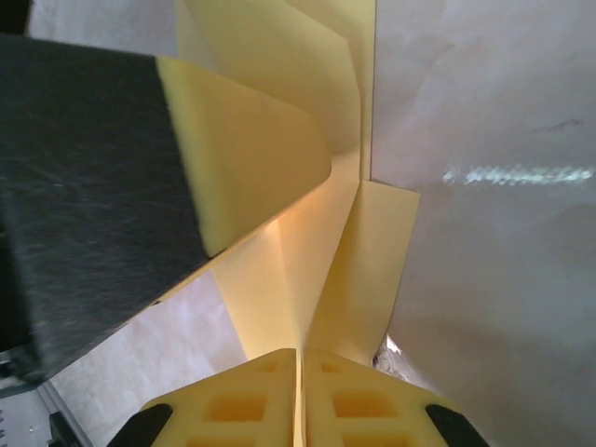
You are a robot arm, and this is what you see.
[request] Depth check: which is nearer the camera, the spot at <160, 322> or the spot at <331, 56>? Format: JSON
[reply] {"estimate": "spot at <331, 56>"}
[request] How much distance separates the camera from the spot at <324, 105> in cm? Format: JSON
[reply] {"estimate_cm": 10.3}
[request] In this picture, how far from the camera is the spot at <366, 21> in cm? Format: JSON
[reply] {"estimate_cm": 9.2}
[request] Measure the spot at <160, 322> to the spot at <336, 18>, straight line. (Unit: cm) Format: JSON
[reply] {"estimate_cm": 16.6}
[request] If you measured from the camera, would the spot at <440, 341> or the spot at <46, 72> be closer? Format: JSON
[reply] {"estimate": "spot at <46, 72>"}
